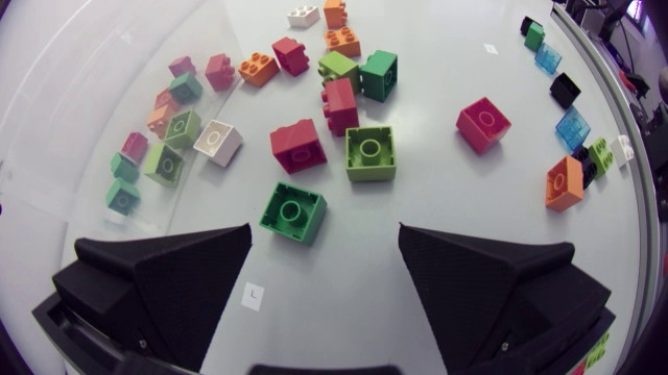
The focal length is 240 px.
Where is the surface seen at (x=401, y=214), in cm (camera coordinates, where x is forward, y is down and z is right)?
(14.9, 2.9, 5.1)

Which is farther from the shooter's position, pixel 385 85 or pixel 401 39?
pixel 401 39

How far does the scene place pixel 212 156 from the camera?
0.574 feet

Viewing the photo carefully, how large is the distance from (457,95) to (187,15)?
24.7 centimetres

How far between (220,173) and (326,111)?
0.351 feet

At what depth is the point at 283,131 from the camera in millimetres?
159

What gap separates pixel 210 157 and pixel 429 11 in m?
0.33

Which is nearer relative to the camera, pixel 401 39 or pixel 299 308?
pixel 299 308

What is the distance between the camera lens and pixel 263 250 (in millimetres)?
157

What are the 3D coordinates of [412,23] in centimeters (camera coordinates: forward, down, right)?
(24.0, -18.4, 11.1)

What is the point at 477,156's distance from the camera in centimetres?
15.3

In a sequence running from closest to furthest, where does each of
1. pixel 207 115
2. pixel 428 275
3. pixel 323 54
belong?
pixel 428 275
pixel 207 115
pixel 323 54

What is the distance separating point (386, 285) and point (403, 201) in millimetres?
57

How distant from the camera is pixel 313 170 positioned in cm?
17.7

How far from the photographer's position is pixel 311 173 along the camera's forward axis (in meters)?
0.18

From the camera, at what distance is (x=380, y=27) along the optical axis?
9.63 inches

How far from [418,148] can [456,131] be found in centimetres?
3.8

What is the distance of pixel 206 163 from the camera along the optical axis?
20.4cm

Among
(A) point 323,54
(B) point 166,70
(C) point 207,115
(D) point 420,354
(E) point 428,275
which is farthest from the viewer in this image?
(A) point 323,54

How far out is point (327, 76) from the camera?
0.19 m

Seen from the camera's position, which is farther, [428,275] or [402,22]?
[402,22]

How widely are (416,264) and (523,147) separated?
0.506ft

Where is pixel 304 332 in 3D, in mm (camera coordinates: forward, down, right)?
(126, 105, -13)
